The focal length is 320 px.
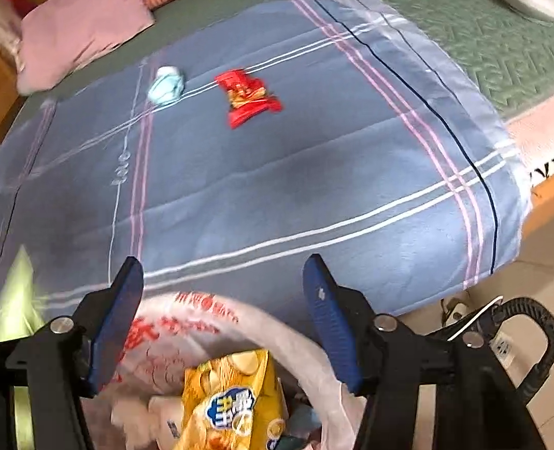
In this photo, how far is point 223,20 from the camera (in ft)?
2.03

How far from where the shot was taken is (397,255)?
0.889 ft

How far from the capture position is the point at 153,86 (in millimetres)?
452

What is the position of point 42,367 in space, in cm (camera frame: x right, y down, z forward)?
(-5.2, 3.7, 5.5)

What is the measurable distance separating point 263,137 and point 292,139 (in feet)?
0.12

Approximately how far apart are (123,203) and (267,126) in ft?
0.69

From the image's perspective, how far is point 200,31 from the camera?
61.7 cm

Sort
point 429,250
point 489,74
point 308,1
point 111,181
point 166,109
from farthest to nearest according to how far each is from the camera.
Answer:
point 308,1 > point 166,109 > point 111,181 > point 489,74 > point 429,250

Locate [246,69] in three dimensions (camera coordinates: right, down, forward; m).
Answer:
(-0.043, -0.243, 0.460)

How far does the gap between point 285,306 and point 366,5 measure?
53.3 cm

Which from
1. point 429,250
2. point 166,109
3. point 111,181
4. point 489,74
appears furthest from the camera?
point 166,109

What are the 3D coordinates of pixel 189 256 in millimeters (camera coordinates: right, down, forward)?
(-85, 33, 309)

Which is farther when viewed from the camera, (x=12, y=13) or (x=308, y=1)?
(x=12, y=13)

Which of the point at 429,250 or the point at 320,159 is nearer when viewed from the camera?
the point at 429,250

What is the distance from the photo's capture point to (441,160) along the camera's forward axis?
28.5cm

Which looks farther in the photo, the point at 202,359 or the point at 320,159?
the point at 320,159

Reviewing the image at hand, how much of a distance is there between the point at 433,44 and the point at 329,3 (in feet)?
0.80

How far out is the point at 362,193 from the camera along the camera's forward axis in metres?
0.29

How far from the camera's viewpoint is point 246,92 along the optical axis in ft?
1.28

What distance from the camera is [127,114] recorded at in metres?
0.50

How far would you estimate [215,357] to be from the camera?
0.902 feet

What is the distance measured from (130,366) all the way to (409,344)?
11.06 inches

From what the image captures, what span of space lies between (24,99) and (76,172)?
35.00 inches
